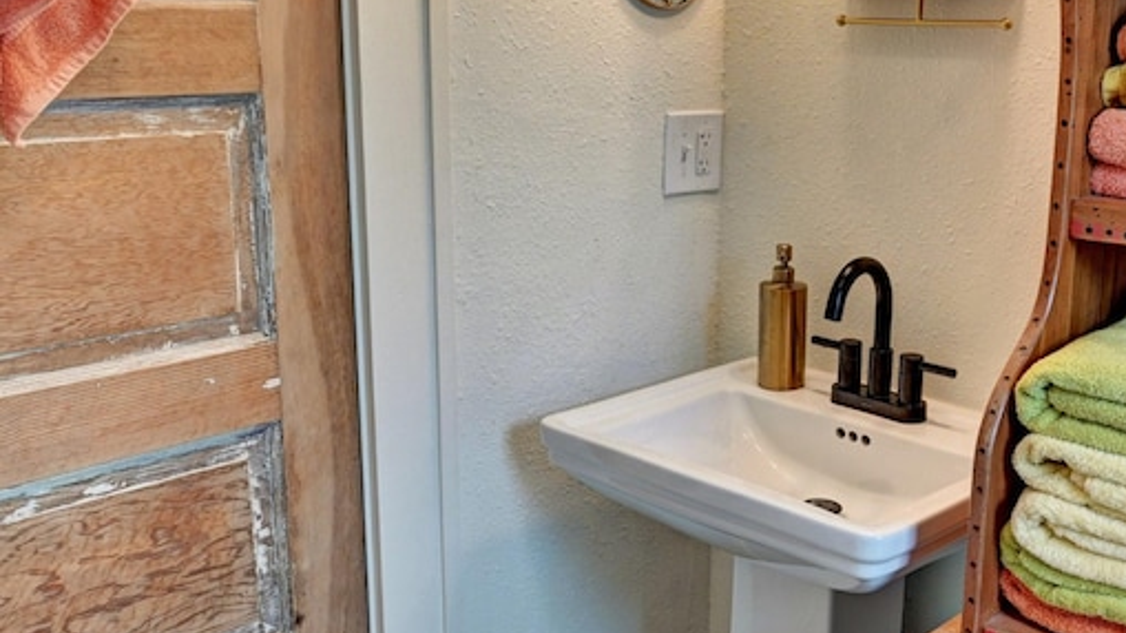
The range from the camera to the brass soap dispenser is 2.7 m.
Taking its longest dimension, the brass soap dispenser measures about 0.2 m.
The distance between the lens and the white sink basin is 2.6 m.
